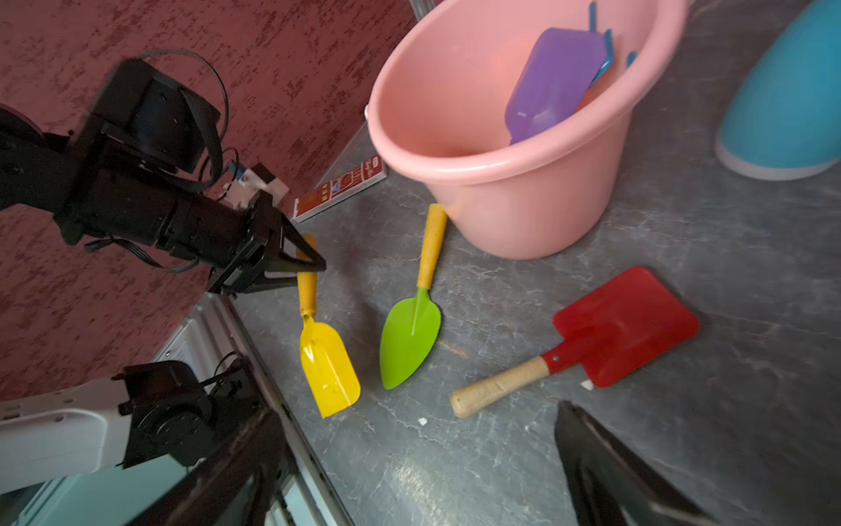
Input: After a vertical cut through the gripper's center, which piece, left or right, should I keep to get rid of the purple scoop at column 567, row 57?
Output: Left
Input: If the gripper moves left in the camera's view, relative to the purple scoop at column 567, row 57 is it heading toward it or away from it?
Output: Away from it
